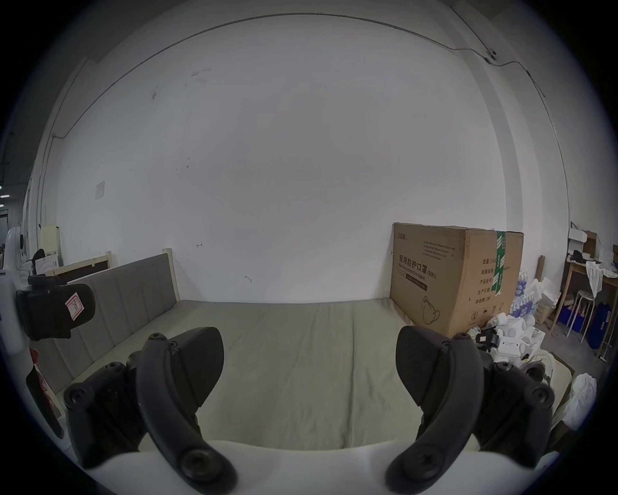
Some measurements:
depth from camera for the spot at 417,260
about 81.1cm
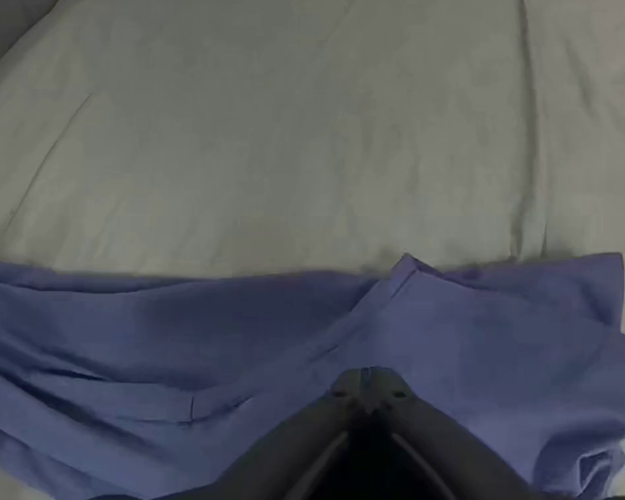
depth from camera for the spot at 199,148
about 30.8cm
